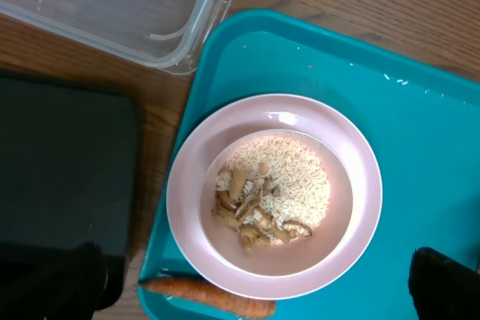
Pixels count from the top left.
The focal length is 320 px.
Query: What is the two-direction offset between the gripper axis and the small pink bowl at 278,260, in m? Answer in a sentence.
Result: Move the gripper 0.018 meters right and 0.135 meters down.
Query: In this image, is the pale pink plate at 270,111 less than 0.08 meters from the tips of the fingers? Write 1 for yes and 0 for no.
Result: 0
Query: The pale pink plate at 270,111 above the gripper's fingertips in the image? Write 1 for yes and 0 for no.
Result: 1.
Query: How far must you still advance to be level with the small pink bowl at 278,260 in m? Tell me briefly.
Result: Something like 0.131 meters.
